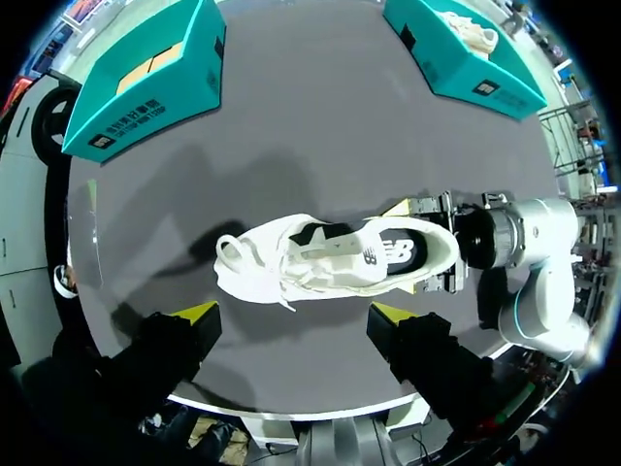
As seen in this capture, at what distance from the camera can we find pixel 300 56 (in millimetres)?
275

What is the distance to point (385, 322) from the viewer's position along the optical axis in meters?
0.073

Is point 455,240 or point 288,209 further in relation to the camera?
point 288,209

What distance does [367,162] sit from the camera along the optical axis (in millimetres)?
281

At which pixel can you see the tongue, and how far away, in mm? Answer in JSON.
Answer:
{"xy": [325, 248], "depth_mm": 198}

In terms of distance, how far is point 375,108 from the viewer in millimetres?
276

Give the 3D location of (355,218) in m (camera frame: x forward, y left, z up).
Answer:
(0.285, -0.074, 0.019)

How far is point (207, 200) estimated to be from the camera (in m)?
0.292

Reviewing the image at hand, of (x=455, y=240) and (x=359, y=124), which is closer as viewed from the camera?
(x=455, y=240)

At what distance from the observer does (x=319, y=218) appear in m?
0.287

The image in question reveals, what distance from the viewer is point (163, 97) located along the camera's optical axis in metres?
0.207

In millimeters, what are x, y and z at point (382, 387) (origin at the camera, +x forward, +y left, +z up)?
(297, -157, -307)

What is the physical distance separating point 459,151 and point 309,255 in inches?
13.03

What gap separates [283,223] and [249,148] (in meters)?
0.135

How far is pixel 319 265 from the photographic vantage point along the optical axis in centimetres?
20.5

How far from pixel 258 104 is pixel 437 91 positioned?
0.332m

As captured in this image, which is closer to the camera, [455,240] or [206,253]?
[455,240]

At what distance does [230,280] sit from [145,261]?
22.2 cm
